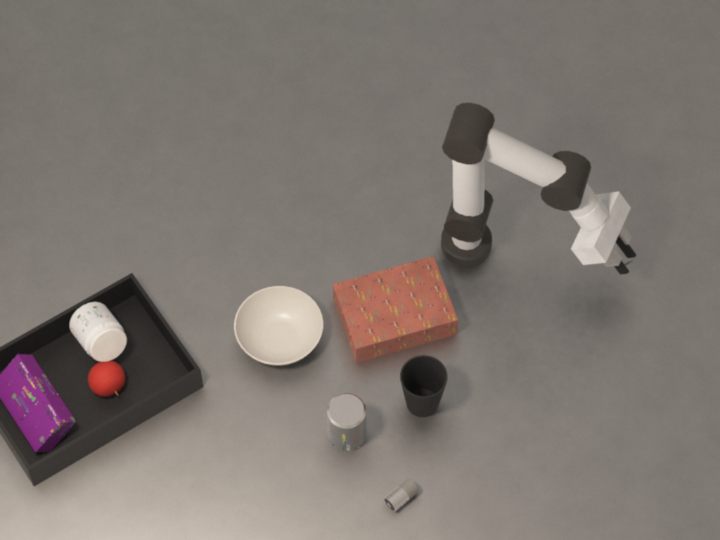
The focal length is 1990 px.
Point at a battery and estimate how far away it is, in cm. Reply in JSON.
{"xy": [401, 494], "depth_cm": 374.9}
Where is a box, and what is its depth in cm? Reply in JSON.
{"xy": [395, 309], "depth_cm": 391.5}
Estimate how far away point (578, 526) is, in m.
3.750
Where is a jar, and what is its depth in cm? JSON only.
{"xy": [98, 332], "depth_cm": 381.2}
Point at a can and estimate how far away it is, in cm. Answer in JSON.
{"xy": [346, 422], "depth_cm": 373.9}
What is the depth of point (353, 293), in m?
3.933
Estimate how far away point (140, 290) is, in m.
3.923
